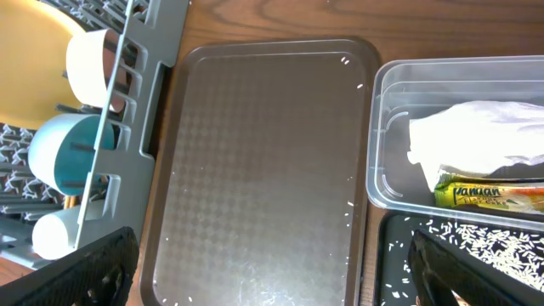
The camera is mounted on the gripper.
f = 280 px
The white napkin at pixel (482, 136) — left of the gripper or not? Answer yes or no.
no
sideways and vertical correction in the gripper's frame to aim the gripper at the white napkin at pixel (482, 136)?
To center the white napkin at pixel (482, 136) on the tool axis, the gripper moves 21.2 cm to the right and 2.9 cm down.
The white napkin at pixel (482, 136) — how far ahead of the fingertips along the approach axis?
The approach-axis offset between the TCP and the white napkin at pixel (482, 136) is 18.6 cm.
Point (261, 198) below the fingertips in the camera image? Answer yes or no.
No.
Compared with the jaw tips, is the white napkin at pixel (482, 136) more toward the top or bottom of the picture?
The white napkin at pixel (482, 136) is nearer the top of the picture than the jaw tips.
